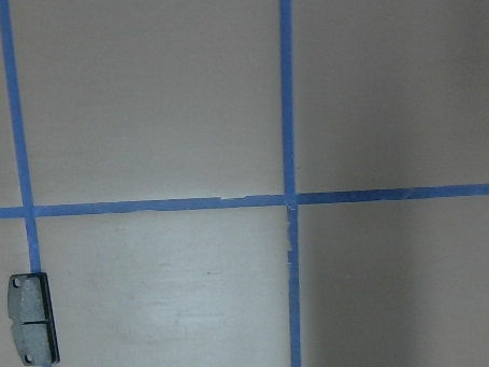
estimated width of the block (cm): 4.0
